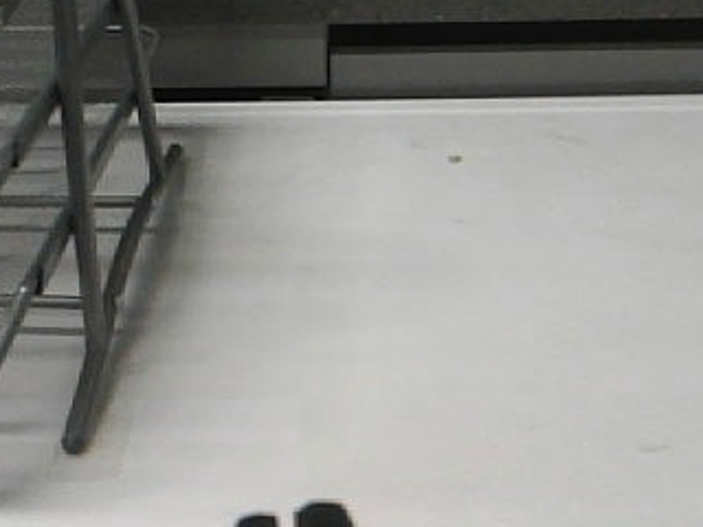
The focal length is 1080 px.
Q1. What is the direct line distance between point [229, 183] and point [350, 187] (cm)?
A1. About 7.4 cm

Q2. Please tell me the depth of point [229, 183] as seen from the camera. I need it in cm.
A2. About 65.5 cm

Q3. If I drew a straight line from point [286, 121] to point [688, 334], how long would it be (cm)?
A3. About 31.3 cm

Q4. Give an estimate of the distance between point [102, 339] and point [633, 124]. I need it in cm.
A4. About 38.7 cm

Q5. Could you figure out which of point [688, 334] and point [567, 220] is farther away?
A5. Point [567, 220]

